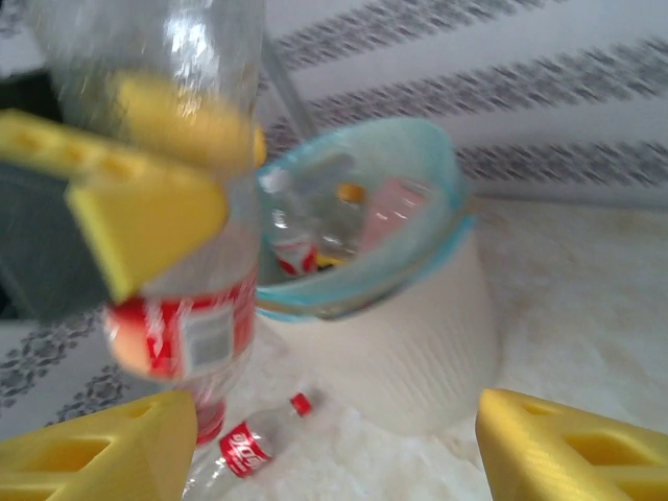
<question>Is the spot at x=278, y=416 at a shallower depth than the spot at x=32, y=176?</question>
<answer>No</answer>
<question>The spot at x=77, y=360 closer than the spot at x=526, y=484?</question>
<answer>No</answer>
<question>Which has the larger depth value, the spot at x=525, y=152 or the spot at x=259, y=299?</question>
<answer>The spot at x=525, y=152</answer>
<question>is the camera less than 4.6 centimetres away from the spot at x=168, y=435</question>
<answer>No</answer>
